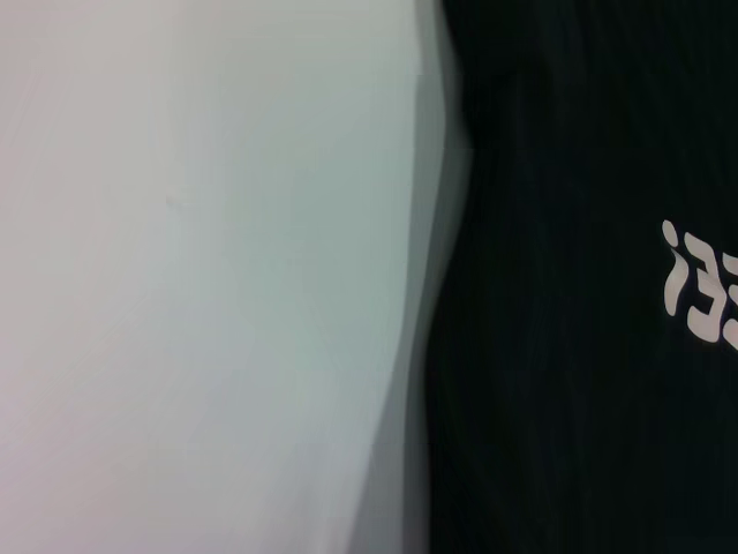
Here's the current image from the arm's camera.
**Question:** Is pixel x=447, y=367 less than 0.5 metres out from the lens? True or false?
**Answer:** True

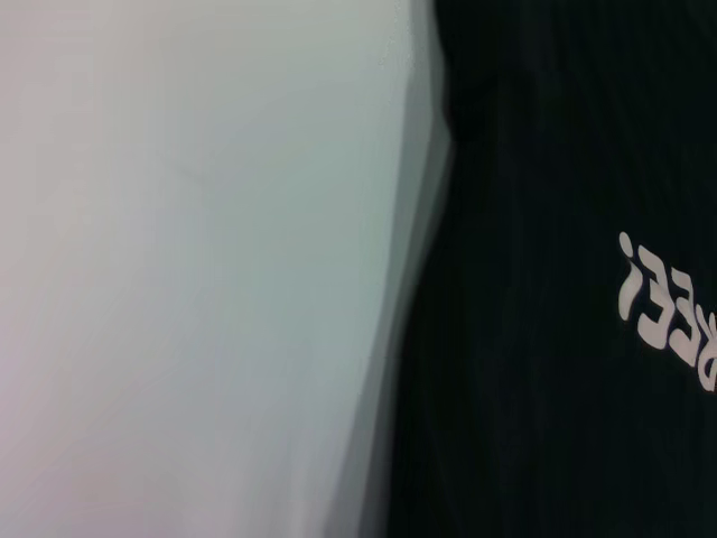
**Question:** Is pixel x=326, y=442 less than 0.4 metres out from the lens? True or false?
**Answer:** True

